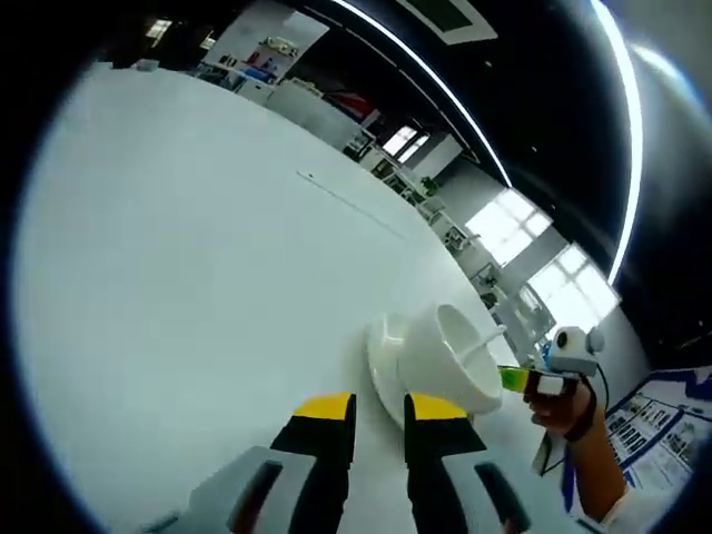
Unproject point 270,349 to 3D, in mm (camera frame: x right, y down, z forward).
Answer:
(-67, 41, 140)

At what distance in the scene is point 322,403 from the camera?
0.094 meters

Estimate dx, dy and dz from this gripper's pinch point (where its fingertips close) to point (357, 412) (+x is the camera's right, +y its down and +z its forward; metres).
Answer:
(-0.009, 0.040, 0.029)

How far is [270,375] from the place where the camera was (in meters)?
0.128

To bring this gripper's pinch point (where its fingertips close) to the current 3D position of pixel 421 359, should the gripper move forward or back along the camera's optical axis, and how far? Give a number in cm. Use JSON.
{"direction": "forward", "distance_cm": 3.3}

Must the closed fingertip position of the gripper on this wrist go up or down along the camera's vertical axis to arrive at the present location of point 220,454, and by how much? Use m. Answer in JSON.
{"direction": "down", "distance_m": 0.031}

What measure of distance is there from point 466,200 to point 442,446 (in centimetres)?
622.4

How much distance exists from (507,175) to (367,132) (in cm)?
351.8

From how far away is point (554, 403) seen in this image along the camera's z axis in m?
0.200

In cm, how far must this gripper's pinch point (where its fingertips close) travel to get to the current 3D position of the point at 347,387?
4.9

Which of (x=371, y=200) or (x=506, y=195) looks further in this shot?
(x=506, y=195)

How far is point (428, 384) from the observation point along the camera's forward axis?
0.151 m

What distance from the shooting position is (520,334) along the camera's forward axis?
1.526m

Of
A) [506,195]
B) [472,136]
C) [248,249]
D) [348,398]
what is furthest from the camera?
[506,195]

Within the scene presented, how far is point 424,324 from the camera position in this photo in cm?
16.7

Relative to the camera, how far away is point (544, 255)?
373.6 centimetres

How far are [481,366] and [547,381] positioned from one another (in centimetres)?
10.4

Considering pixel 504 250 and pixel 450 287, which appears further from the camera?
pixel 504 250

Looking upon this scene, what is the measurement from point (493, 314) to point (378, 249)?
1715 mm

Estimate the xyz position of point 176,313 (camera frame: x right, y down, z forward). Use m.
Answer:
(-0.118, 0.015, 0.103)

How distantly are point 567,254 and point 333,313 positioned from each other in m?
4.928

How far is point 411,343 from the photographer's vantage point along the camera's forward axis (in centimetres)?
16.9

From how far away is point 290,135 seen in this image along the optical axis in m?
0.539

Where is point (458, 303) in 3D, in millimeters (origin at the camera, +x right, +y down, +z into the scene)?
(203, 37, 532)

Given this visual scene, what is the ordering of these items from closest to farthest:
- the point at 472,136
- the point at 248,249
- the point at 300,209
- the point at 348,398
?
1. the point at 348,398
2. the point at 248,249
3. the point at 300,209
4. the point at 472,136

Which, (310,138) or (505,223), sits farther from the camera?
(505,223)

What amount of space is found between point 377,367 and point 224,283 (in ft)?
0.442
